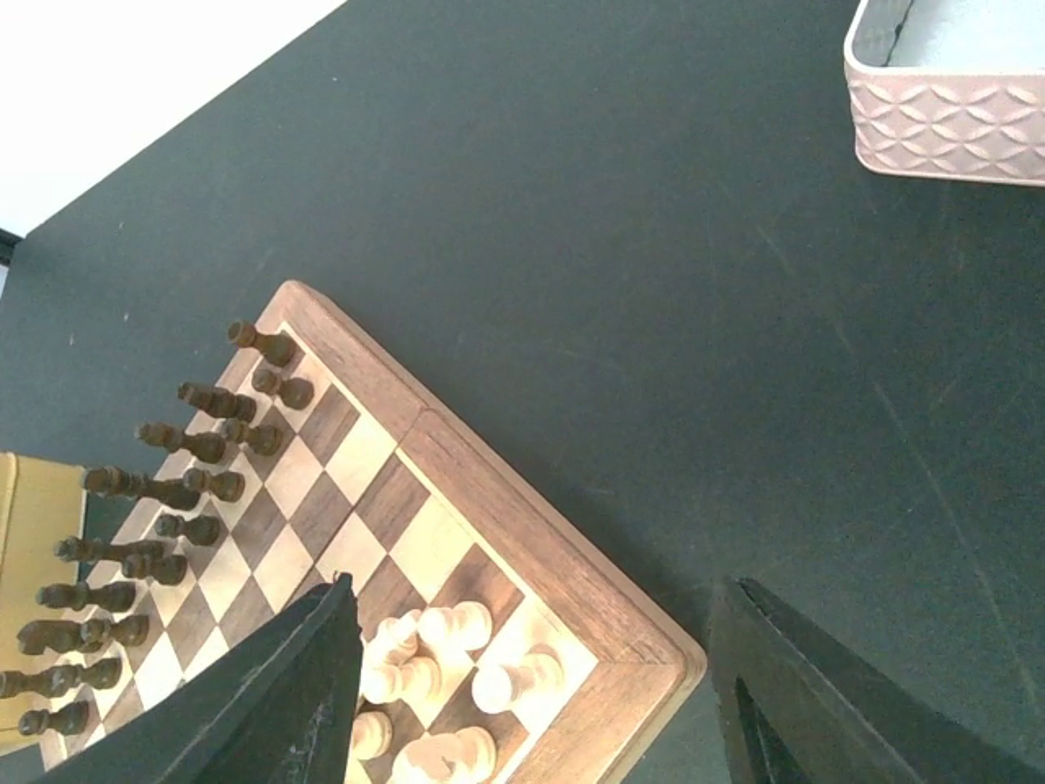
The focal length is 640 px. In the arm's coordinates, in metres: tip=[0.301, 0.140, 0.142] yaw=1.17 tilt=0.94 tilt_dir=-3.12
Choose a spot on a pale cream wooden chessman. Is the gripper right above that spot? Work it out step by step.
Pale cream wooden chessman: pixel (454, 758)
Going straight down, the gripper lands at: (742, 631)
Gap right in the image ≈ -0.081 m
Gap up in the image ≈ -0.037 m
Image right, in the arm's axes = (cos(yaw), sin(yaw)) = (cos(1.17), sin(1.17)) = (0.390, 0.921)
Image up, in the arm's axes = (-sin(yaw), cos(yaw)) = (-0.921, 0.390)
Move = gap right × image right + gap up × image up = -0.081 × (0.390, 0.921) + (-0.037) × (-0.921, 0.390) = (0.002, -0.089) m
Target = tip + move = (0.301, 0.140) + (0.002, -0.089) = (0.303, 0.051) m
Distance to move = √(0.002² + (-0.089)²) = 0.089 m
Lined up (within 0.02 m)? 0.089 ≥ 0.02, so no
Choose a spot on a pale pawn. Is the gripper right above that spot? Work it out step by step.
Pale pawn: pixel (502, 686)
Going straight down, the gripper lands at: (742, 631)
Gap right in the image ≈ -0.057 m
Gap up in the image ≈ -0.015 m
Image right, in the arm's axes = (cos(yaw), sin(yaw)) = (cos(1.17), sin(1.17)) = (0.390, 0.921)
Image up, in the arm's axes = (-sin(yaw), cos(yaw)) = (-0.921, 0.390)
Move = gap right × image right + gap up × image up = -0.057 × (0.390, 0.921) + (-0.015) × (-0.921, 0.390) = (-0.008, -0.058) m
Target = tip + move = (0.301, 0.140) + (-0.008, -0.058) = (0.293, 0.082) m
Distance to move = √((-0.008)² + (-0.058)²) = 0.059 m
Lined up (within 0.02 m)? 0.059 ≥ 0.02, so no
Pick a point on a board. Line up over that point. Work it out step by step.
Board: pixel (382, 490)
Going straight down, the gripper lands at: (742, 631)
Gap right in the image ≈ -0.135 m
Gap up in the image ≈ 0.057 m
Image right, in the arm's axes = (cos(yaw), sin(yaw)) = (cos(1.17), sin(1.17)) = (0.390, 0.921)
Image up, in the arm's axes = (-sin(yaw), cos(yaw)) = (-0.921, 0.390)
Move = gap right × image right + gap up × image up = -0.135 × (0.390, 0.921) + 0.057 × (-0.921, 0.390) = (-0.105, -0.102) m
Target = tip + move = (0.301, 0.140) + (-0.105, -0.102) = (0.196, 0.038) m
Distance to move = √((-0.105)² + (-0.102)²) = 0.146 m
Lined up before moving (within 0.02 m)? 0.146 ≥ 0.02, so no
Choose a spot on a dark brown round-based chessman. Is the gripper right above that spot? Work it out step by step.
Dark brown round-based chessman: pixel (278, 350)
Going straight down, the gripper lands at: (742, 631)
Gap right in the image ≈ -0.207 m
Gap up in the image ≈ 0.136 m
Image right, in the arm's axes = (cos(yaw), sin(yaw)) = (cos(1.17), sin(1.17)) = (0.390, 0.921)
Image up, in the arm's axes = (-sin(yaw), cos(yaw)) = (-0.921, 0.390)
Move = gap right × image right + gap up × image up = -0.207 × (0.390, 0.921) + 0.136 × (-0.921, 0.390) = (-0.206, -0.138) m
Target = tip + move = (0.301, 0.140) + (-0.206, -0.138) = (0.095, 0.002) m
Distance to move = √((-0.206)² + (-0.138)²) = 0.248 m
Lined up (within 0.02 m)? 0.248 ≥ 0.02, so no
